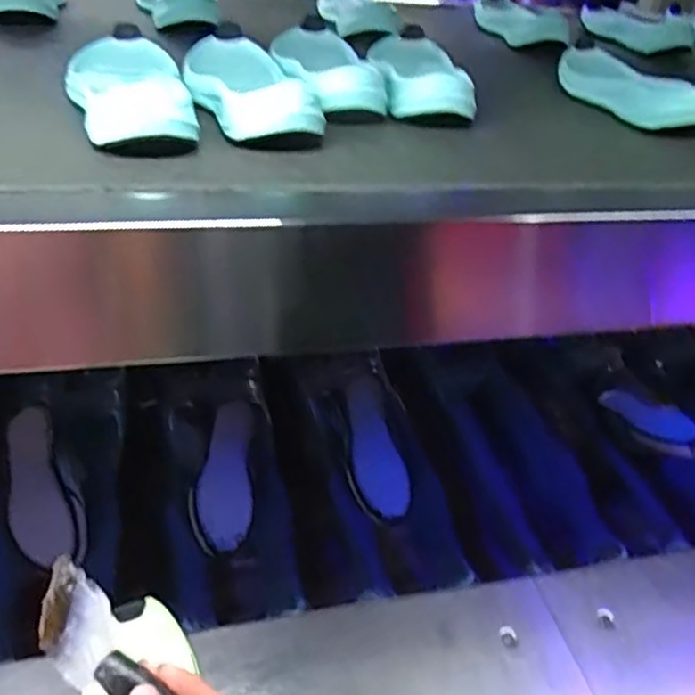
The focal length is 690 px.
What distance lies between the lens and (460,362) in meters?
1.017

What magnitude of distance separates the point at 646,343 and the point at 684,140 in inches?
23.79

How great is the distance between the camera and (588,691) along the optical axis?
64.5 centimetres

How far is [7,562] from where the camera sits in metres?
0.752

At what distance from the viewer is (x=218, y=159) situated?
48.1 cm

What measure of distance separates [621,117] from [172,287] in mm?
441

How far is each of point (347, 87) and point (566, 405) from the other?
73.6 centimetres

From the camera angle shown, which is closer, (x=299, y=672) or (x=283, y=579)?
(x=299, y=672)

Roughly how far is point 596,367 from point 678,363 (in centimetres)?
16.6

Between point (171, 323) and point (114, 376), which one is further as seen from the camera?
point (114, 376)

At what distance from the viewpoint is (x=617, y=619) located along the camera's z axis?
0.700 meters

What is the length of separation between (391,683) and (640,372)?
761 millimetres

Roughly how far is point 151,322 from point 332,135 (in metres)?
0.233

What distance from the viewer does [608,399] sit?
1.027m

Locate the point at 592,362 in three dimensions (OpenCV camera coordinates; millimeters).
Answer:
(391, 23, 1097)

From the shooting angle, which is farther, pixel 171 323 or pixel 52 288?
pixel 171 323

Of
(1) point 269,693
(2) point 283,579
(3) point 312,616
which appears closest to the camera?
(1) point 269,693

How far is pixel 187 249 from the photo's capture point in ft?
1.837

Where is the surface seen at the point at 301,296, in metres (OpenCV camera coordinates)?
(-0.047, -0.052, 0.701)

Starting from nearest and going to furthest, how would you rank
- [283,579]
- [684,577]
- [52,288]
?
[52,288], [684,577], [283,579]

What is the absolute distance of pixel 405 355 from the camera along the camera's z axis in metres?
1.027

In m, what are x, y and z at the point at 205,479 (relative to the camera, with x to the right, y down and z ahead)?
(-0.163, 0.151, 0.788)

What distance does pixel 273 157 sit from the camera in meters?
0.489
